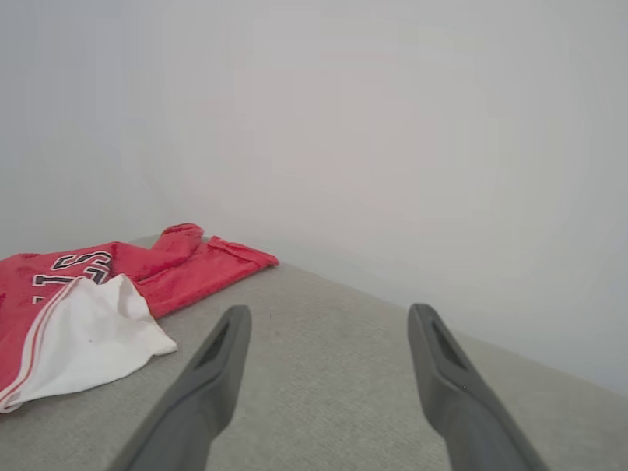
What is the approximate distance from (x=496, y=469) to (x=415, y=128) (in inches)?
19.01

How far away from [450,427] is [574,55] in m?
0.45

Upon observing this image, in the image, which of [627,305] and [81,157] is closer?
[627,305]

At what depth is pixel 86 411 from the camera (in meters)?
0.29

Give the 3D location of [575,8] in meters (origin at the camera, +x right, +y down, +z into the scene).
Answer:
(0.260, -0.226, 0.372)

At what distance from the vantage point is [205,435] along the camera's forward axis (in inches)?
3.09

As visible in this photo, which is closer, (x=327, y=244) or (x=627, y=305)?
(x=627, y=305)

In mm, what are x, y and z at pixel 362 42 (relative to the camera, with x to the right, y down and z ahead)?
(63, -253, 505)

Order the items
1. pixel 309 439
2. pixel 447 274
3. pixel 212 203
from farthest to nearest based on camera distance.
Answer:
pixel 212 203 → pixel 447 274 → pixel 309 439

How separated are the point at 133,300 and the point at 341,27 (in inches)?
16.87

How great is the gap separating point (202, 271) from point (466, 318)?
14.53 inches

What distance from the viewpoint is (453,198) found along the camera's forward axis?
498mm

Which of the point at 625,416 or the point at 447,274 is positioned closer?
the point at 625,416

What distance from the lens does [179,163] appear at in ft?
2.73

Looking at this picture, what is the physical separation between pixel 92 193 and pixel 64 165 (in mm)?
93

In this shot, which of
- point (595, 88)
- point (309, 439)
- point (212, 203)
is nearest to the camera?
point (309, 439)

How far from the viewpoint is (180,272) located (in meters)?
0.47

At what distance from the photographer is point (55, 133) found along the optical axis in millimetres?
844

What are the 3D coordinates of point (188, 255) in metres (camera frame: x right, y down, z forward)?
(-0.169, 0.028, 0.514)

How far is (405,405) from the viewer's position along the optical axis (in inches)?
11.63

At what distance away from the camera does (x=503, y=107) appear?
0.43m

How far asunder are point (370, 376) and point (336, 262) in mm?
330

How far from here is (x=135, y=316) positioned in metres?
0.36
